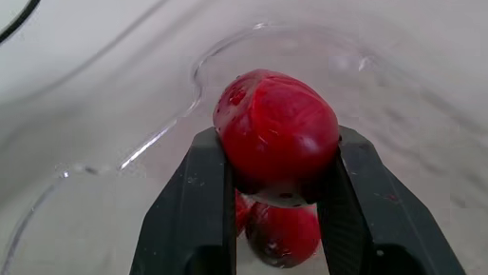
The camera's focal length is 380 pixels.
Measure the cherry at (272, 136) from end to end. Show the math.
Real size ≈ 2.7 cm
Edge pixels: (245, 192), (300, 81)
Size in pixels = √((300 − 245)² + (192 − 81)²) = 124 px
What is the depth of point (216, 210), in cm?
6.3
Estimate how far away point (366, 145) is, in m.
0.077
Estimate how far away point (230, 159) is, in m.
0.076
